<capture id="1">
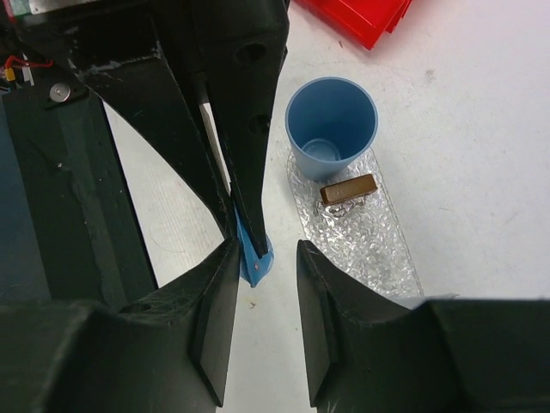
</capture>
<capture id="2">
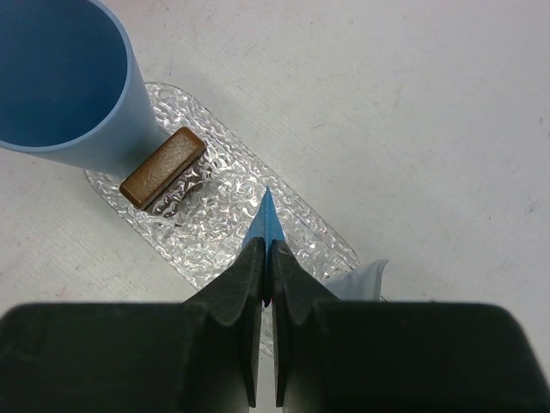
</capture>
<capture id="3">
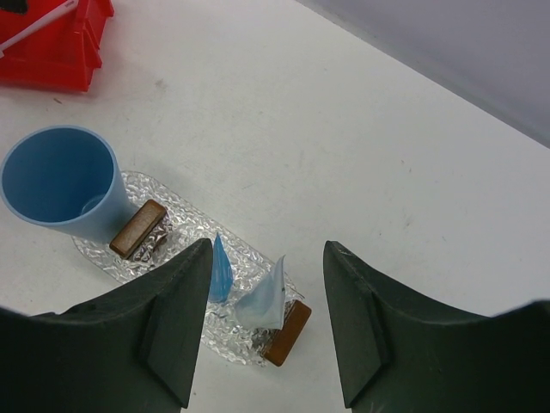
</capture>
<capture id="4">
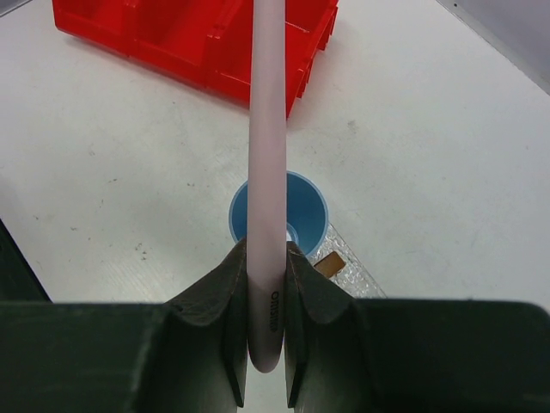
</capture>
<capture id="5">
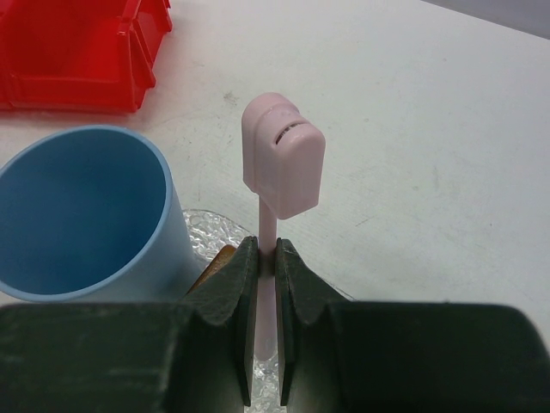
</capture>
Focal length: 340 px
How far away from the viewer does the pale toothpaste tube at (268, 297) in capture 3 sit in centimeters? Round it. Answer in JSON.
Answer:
{"value_cm": 23}
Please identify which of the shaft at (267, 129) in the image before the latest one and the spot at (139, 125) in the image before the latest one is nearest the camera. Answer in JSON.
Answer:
{"value": "shaft at (267, 129) in the image before the latest one"}
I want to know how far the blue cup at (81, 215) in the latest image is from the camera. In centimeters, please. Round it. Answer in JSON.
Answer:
{"value_cm": 20}
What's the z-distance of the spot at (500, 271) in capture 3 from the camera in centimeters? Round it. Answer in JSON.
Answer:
{"value_cm": 45}
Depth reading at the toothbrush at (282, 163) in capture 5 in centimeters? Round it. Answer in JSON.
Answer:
{"value_cm": 8}
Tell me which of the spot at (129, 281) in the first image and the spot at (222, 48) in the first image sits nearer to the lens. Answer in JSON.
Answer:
{"value": "spot at (222, 48) in the first image"}
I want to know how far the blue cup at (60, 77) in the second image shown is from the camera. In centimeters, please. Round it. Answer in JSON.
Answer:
{"value_cm": 22}
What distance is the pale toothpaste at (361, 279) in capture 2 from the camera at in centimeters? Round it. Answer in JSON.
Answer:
{"value_cm": 14}
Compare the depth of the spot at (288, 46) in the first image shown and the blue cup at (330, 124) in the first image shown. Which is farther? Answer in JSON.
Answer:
{"value": "spot at (288, 46) in the first image shown"}
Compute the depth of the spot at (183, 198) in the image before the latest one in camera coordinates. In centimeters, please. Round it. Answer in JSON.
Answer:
{"value_cm": 44}
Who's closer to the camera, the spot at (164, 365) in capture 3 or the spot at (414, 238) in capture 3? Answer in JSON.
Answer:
{"value": "spot at (164, 365) in capture 3"}
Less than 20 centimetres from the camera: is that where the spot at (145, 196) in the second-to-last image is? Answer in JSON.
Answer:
{"value": false}
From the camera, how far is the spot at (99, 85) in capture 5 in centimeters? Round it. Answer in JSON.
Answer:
{"value_cm": 30}
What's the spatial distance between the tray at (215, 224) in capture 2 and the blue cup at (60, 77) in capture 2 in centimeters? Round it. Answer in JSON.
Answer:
{"value_cm": 15}
